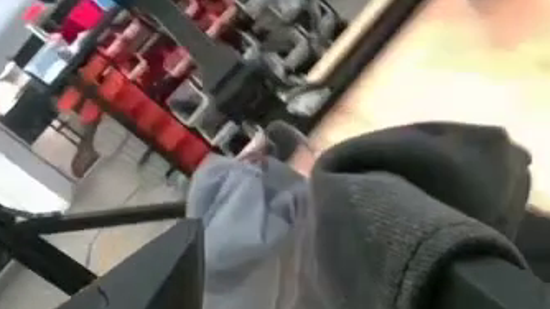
Q1. Does this frame include the cloth? Write 1 for yes and 0 for no.
A1. 1

